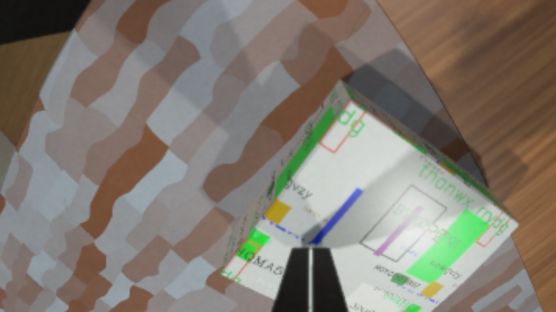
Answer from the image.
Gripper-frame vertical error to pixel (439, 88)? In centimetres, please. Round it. Up by 4 cm.
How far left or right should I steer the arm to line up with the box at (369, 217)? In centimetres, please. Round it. Right by 2 cm.
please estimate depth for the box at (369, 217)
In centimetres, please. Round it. Approximately 10 cm.
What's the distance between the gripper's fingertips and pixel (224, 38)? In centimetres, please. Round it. Approximately 7 cm.
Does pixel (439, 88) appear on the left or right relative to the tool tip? Right.
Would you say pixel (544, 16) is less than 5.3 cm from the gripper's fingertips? No.
